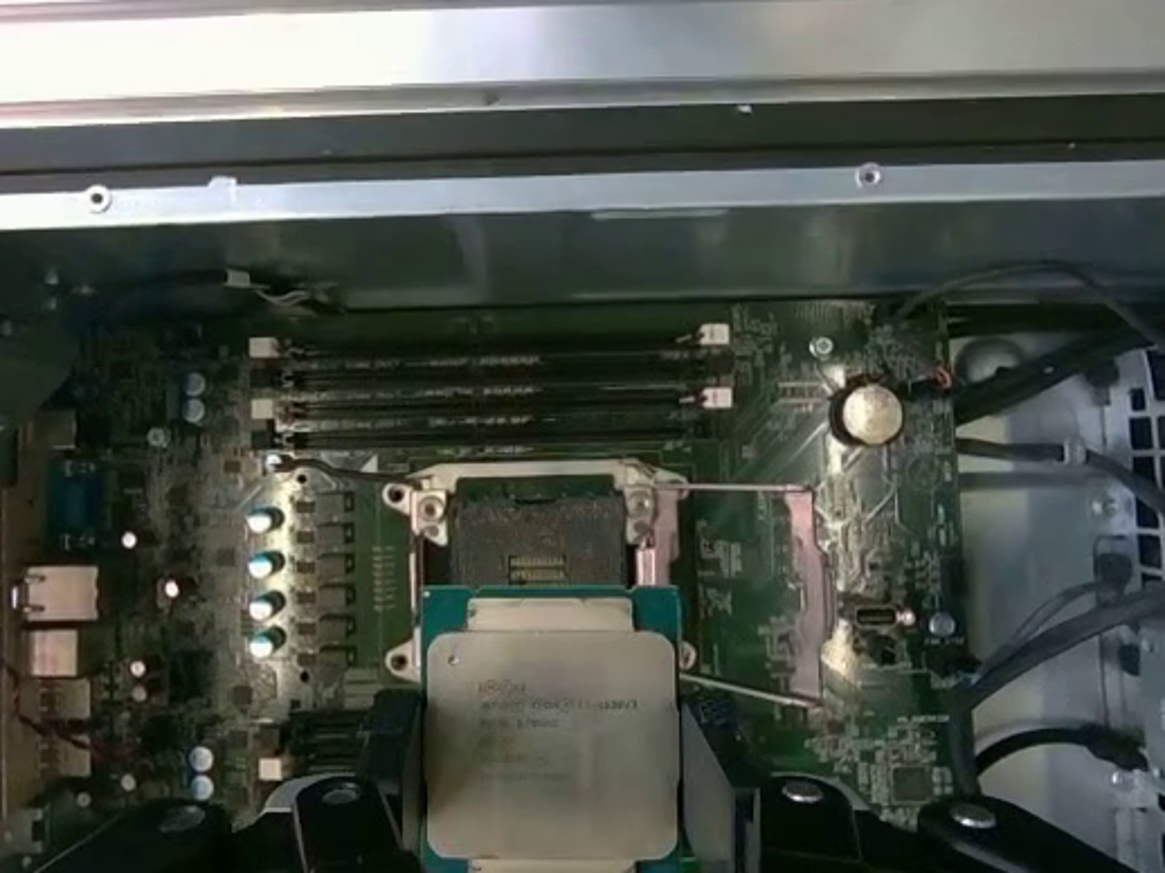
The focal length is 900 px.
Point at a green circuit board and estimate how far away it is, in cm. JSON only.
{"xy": [817, 574], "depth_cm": 29.8}
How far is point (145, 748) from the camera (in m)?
0.293
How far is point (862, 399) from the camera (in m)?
0.297
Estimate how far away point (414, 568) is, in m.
0.294
